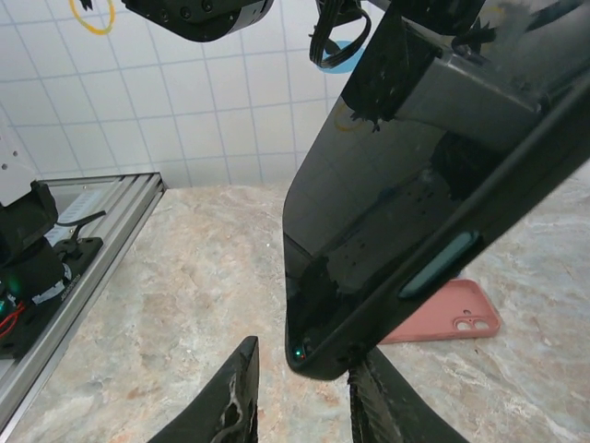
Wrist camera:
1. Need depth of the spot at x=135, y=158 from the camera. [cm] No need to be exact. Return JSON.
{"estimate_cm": 70}
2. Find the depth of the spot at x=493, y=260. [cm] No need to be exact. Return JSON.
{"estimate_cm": 44}
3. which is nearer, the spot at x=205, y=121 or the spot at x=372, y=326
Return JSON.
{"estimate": "spot at x=372, y=326"}
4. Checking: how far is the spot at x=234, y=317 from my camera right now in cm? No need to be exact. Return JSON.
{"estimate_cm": 40}
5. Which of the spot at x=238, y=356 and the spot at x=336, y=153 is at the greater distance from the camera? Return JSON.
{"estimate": "spot at x=336, y=153"}
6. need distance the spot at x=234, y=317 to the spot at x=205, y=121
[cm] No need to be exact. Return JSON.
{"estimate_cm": 40}
